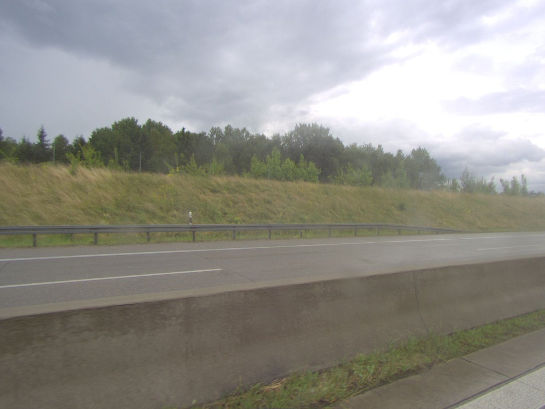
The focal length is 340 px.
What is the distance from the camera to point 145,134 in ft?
207

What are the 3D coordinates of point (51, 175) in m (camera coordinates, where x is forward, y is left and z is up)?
(19.22, 12.60, 1.63)

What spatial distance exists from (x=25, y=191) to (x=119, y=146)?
186ft

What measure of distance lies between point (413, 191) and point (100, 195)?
29755 mm

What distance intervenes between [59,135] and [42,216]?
74.6 meters

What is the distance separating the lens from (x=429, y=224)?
29.4 m

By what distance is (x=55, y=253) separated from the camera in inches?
393

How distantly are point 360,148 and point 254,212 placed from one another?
191 ft

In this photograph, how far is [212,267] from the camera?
862 cm

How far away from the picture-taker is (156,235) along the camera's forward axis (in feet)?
47.7

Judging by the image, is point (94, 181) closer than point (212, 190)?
Yes

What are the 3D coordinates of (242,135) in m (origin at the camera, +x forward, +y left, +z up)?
(76.32, 6.75, 15.01)

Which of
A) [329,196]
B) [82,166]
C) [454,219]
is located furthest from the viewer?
[454,219]

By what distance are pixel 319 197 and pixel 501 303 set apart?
73.6 ft

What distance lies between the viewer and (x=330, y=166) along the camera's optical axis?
2681 inches

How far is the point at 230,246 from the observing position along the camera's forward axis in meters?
12.6

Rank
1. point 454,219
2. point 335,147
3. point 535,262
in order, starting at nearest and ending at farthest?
1. point 535,262
2. point 454,219
3. point 335,147

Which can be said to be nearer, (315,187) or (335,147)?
(315,187)

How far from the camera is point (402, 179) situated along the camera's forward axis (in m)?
38.9

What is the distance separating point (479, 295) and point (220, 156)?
5656 centimetres

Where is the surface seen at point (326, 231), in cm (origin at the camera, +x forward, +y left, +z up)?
(2278, -369, -173)

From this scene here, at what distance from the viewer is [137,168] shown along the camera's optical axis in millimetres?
22399
